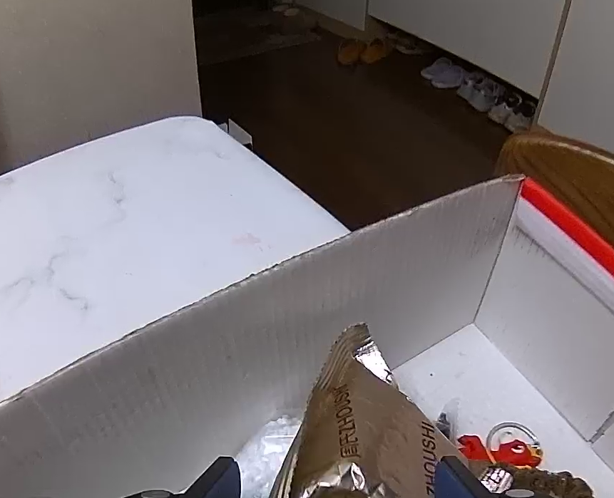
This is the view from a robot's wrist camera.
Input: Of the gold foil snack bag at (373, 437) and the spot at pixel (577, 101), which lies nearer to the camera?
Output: gold foil snack bag at (373, 437)
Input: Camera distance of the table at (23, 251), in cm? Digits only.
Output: 35.5
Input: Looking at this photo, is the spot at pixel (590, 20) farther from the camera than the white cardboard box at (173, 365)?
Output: Yes.
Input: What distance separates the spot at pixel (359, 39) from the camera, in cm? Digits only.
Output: 245.6
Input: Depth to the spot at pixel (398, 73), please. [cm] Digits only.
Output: 233.7
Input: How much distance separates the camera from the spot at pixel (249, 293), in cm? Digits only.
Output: 18.3
